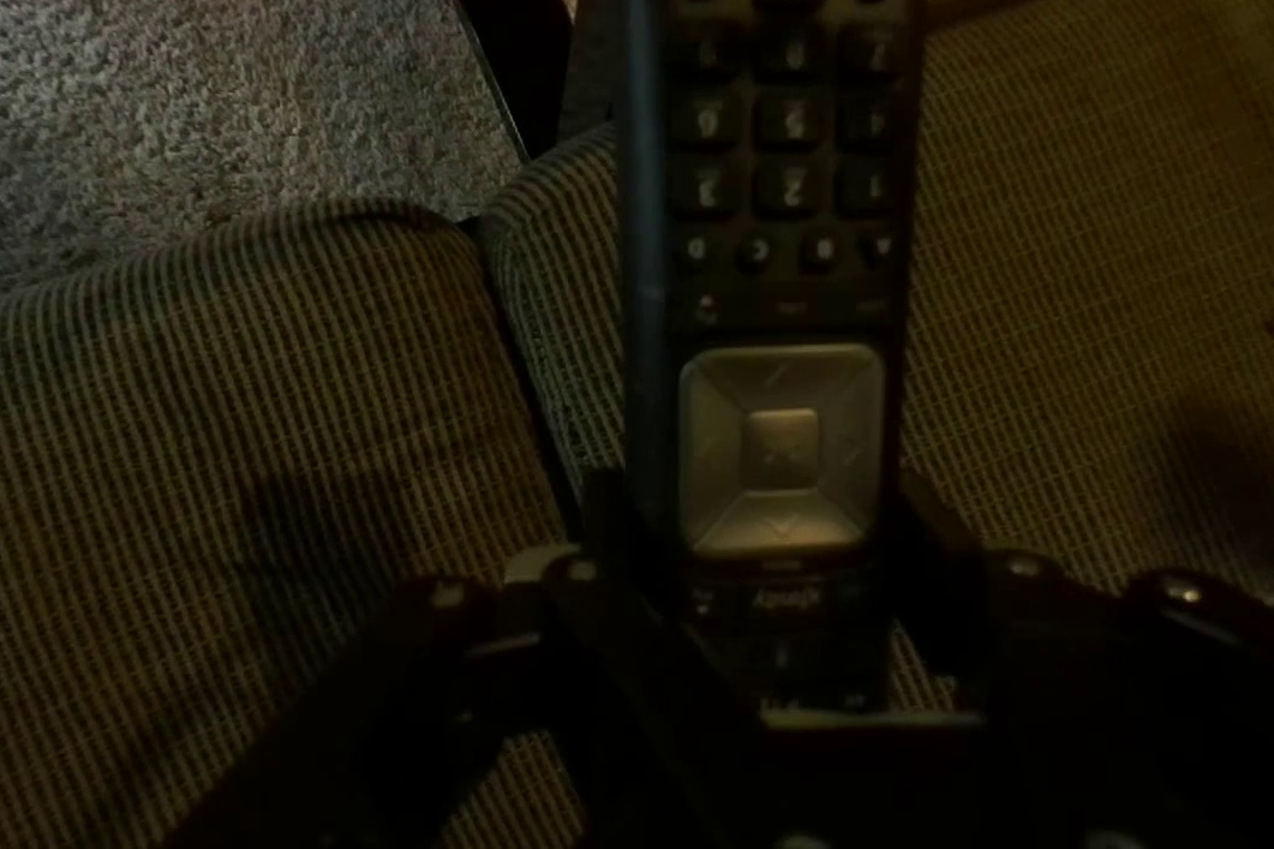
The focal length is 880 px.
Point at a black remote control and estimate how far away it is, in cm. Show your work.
Pixel: (765, 112)
Opposite edges: (625, 320), (904, 334)
Span in pixels = sqrt((904 - 625)^2 + (334 - 320)^2) = 279 px
Actual span: about 4.4 cm
Depth = focal length * actual span / span in pixels = 880 * 4.4 / 279 = 13.9 cm
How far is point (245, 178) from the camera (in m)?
0.768
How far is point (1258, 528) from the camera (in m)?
0.359
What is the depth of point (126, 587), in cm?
30.7
